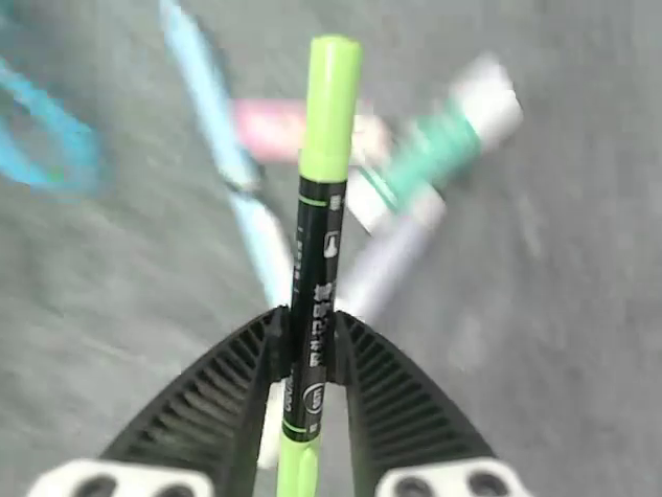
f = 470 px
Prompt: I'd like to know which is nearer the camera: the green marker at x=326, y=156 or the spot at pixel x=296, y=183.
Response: the green marker at x=326, y=156

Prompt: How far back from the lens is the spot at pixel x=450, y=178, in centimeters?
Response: around 21.0 centimeters

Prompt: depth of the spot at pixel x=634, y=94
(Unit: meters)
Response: around 0.207 meters

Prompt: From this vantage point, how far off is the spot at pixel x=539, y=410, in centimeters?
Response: around 21.2 centimeters

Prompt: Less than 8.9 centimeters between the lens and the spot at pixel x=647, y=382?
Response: no

